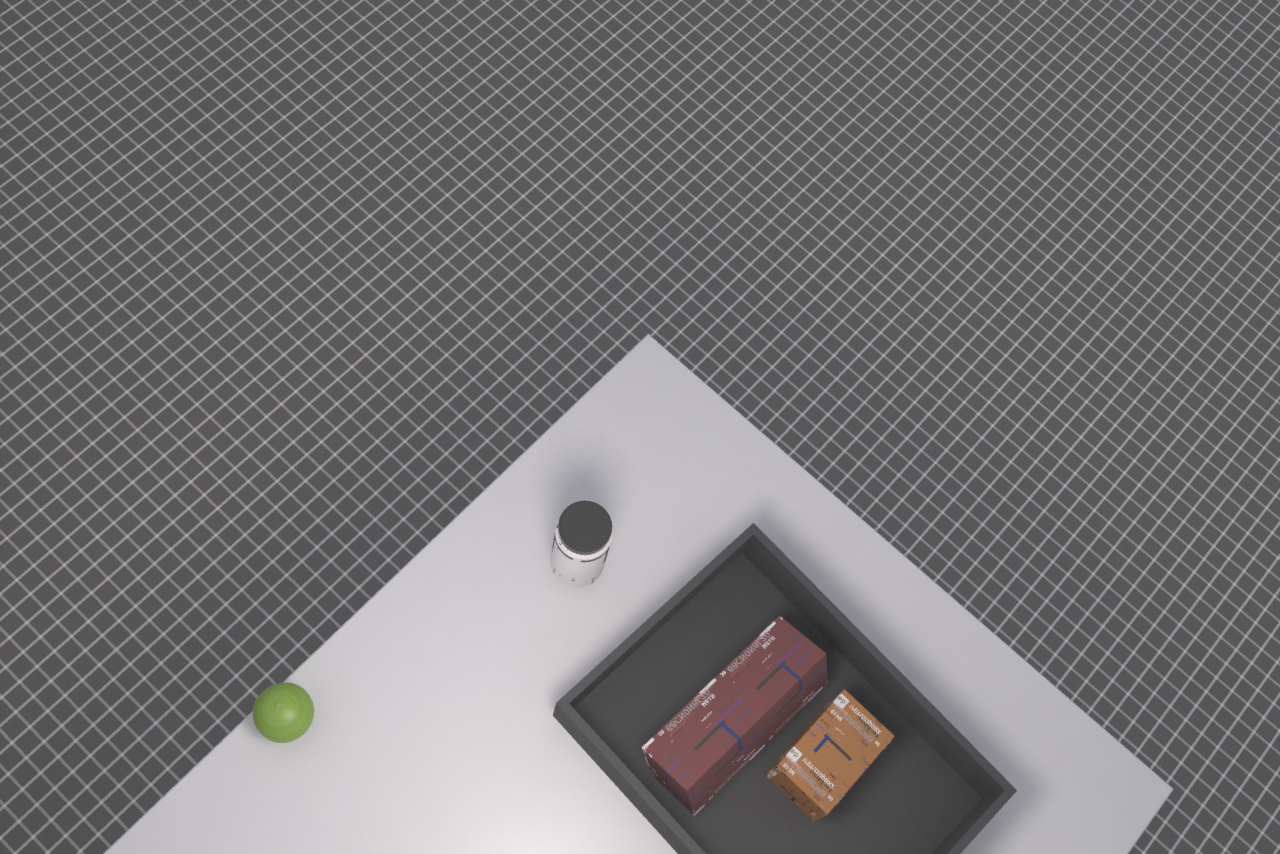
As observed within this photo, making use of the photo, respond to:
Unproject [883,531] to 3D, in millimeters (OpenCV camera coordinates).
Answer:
(437, 187, 2415)

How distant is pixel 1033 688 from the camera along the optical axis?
5.107 feet

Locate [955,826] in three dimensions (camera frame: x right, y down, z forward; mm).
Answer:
(348, 440, 1484)

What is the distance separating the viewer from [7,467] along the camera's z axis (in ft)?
7.50

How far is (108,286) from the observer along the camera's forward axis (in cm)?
243.1

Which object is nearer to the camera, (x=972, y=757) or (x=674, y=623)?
(x=972, y=757)

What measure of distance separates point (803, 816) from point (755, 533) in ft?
1.02

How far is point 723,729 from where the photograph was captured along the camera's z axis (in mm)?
1414

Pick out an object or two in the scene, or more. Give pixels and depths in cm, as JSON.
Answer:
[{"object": "box", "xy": [829, 755], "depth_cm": 143.2}]

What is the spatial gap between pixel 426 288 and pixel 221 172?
0.46 meters

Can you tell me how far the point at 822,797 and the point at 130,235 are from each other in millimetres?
1716

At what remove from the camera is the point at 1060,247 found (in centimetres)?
268.5

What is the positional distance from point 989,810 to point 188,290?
1699 mm

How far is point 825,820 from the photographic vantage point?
147.1cm

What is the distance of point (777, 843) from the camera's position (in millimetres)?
1457

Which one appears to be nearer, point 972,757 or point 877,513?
point 972,757

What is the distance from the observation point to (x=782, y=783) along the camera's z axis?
1.45m

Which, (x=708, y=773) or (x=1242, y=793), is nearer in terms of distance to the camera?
(x=708, y=773)
